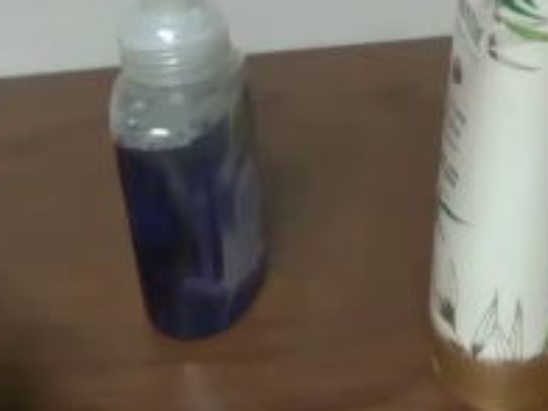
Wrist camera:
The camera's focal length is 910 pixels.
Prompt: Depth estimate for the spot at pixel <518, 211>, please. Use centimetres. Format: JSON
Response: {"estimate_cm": 28}

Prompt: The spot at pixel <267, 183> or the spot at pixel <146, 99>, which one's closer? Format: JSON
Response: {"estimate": "spot at pixel <146, 99>"}

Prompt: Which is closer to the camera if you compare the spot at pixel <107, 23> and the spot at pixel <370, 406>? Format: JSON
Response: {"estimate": "spot at pixel <370, 406>"}

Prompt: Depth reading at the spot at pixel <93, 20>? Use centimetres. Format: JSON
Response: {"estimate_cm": 58}

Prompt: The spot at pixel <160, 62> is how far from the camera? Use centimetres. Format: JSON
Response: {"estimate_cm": 32}

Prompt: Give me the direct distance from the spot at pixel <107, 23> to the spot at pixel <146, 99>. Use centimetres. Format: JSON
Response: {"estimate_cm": 27}

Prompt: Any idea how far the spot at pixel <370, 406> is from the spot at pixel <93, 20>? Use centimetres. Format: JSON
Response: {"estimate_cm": 34}

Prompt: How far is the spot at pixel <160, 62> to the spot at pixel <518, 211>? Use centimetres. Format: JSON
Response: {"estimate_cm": 13}

